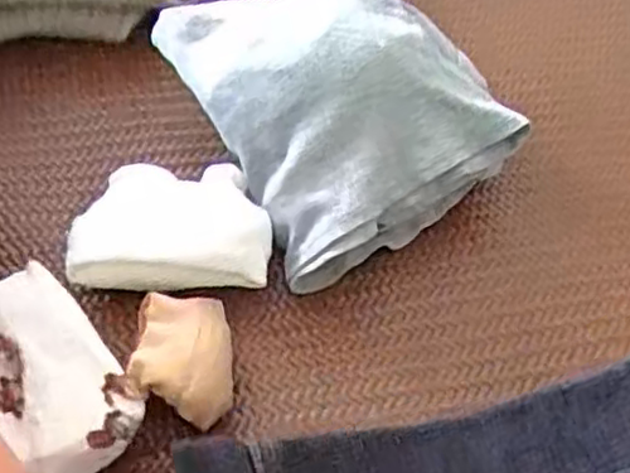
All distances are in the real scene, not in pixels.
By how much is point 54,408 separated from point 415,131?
0.710 feet

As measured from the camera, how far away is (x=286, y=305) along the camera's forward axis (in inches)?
16.79

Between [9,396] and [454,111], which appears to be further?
[454,111]

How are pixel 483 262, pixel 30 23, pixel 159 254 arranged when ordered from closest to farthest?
pixel 159 254 → pixel 483 262 → pixel 30 23

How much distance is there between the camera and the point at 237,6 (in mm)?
466

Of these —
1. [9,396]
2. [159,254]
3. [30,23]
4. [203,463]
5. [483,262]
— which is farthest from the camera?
[30,23]

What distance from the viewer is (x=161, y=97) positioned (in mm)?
515

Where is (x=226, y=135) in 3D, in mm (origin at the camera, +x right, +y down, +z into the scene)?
(-46, -53, 437)

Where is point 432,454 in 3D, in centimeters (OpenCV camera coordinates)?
(4.8, 9.0, 34.3)

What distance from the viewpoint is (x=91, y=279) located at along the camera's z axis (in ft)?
1.327

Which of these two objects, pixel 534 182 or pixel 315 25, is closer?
pixel 315 25

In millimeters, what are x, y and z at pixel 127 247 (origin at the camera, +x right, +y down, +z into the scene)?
(-90, 5, 402)

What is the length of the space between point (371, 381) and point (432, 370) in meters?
0.031

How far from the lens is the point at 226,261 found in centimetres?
40.5

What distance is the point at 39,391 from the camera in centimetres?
34.7

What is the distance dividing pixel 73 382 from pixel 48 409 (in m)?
0.014

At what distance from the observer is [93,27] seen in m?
0.527

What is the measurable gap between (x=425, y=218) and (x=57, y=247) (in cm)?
20.0

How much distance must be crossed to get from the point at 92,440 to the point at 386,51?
238mm

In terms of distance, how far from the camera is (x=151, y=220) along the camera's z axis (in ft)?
1.356

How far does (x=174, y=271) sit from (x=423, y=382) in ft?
0.433

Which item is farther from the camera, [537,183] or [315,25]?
[537,183]

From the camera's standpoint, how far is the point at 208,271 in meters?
0.407
